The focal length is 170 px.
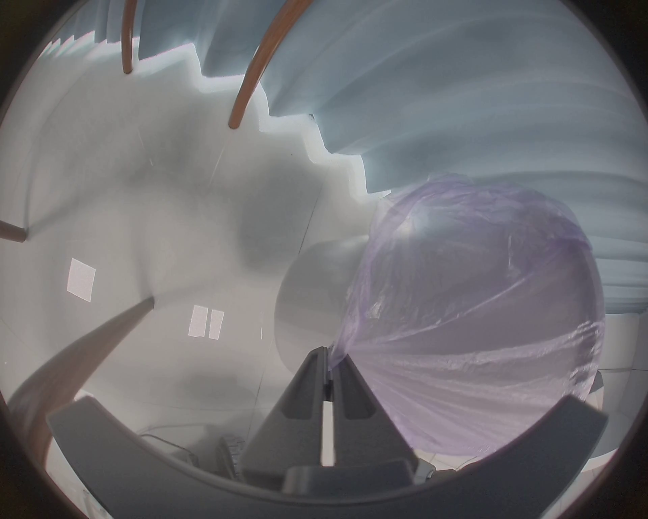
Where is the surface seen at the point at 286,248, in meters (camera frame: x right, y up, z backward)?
(-0.094, 0.029, -0.424)

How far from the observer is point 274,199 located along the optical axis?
0.399 m

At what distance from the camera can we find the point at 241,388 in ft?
1.131

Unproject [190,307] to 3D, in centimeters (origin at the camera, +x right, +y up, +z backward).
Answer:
(-26.7, -9.5, -29.1)

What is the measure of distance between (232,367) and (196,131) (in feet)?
1.758

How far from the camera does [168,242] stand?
0.864ft

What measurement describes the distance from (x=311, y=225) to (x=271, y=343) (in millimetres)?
324

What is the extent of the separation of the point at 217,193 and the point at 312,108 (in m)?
0.329

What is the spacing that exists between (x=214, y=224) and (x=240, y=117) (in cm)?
24.6

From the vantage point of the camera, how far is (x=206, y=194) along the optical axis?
30.3 cm

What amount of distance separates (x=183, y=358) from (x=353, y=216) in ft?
2.010

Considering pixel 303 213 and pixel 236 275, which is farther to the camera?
pixel 303 213

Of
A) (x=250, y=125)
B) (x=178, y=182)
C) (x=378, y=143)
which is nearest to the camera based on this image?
(x=178, y=182)

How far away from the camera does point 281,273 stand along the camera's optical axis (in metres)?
0.421

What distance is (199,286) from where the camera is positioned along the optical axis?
30.3 centimetres

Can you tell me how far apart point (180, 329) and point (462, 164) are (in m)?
0.740

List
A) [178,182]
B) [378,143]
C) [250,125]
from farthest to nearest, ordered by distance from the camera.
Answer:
[378,143]
[250,125]
[178,182]

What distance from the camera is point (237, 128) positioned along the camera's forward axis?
326mm

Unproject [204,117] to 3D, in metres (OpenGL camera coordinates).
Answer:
(-0.271, 0.322, -0.274)

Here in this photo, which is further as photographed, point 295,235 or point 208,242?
point 295,235

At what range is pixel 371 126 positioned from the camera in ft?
1.080

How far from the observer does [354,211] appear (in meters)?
0.581
